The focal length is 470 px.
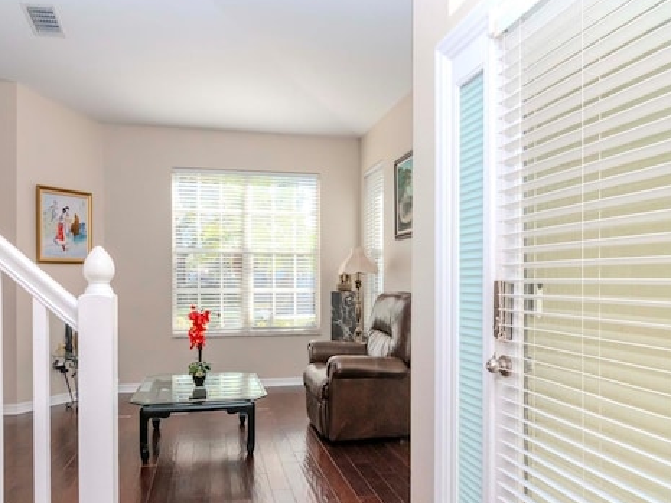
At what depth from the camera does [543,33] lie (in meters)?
1.40

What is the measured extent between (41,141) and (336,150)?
298cm

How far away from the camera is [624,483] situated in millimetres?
1103

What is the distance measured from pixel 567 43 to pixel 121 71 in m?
3.41

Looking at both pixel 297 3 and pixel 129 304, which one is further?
pixel 129 304

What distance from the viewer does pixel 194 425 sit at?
365cm

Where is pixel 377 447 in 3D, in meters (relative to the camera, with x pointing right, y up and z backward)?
(0.29, -1.39, -3.30)

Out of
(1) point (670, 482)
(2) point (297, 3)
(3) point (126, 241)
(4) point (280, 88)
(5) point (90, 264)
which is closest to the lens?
(1) point (670, 482)

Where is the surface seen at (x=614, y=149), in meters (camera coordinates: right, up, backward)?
(0.66, 0.24, -1.21)

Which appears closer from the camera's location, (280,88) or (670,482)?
(670,482)

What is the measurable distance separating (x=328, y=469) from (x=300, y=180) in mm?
3323

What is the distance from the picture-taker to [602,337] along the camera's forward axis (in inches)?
47.3

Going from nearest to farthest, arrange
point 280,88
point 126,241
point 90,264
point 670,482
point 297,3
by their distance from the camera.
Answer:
point 670,482
point 90,264
point 297,3
point 280,88
point 126,241

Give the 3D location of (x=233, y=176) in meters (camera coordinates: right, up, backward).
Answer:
(-1.13, 0.81, -5.17)

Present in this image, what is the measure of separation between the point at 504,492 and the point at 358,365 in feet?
6.11

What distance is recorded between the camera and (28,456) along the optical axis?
2.90 meters

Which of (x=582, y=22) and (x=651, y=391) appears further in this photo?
(x=582, y=22)

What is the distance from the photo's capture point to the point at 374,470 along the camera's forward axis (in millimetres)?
2881

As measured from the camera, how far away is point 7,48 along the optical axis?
3.31 m

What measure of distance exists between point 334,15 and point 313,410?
276 centimetres

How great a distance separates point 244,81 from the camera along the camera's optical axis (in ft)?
12.9

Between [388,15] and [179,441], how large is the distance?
318 cm

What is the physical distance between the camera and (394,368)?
338 cm
